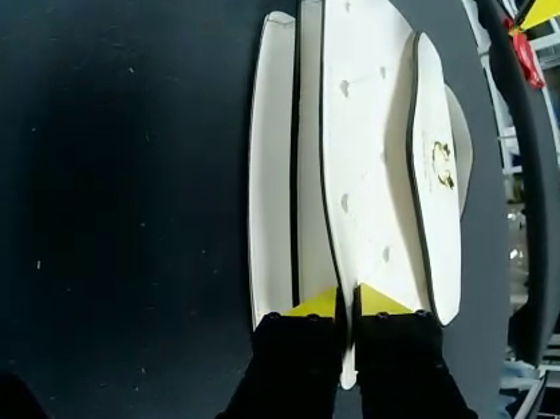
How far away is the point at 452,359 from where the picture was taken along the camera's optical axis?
0.238m

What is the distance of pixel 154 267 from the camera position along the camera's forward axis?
0.122m

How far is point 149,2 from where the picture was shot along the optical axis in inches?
4.65

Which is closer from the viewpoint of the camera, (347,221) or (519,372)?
(347,221)

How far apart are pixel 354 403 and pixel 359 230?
0.151 meters

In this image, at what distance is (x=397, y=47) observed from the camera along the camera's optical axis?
129mm

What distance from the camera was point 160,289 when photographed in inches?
4.80

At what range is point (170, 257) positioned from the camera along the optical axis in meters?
0.126

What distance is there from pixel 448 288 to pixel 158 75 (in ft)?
0.631

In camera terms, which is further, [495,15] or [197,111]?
[495,15]

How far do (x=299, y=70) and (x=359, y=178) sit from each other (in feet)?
0.306

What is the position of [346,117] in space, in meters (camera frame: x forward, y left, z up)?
(0.104, -0.025, 0.036)

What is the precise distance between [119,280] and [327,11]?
149 mm

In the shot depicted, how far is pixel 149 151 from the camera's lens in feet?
0.404

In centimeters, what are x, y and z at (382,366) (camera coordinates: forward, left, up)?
(6.3, -2.4, -4.2)

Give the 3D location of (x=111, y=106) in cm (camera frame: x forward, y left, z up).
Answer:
(11.3, 8.4, 4.5)

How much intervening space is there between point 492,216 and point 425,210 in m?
0.294

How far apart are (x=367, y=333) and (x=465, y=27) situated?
54.1 centimetres

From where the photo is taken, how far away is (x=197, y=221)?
5.25 inches

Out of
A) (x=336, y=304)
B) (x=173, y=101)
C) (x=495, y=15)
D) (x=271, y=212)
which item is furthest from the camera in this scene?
(x=495, y=15)

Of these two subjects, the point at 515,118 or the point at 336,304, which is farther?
the point at 515,118

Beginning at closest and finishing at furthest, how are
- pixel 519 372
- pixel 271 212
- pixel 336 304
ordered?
pixel 336 304
pixel 271 212
pixel 519 372

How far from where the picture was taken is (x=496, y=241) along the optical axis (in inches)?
12.36
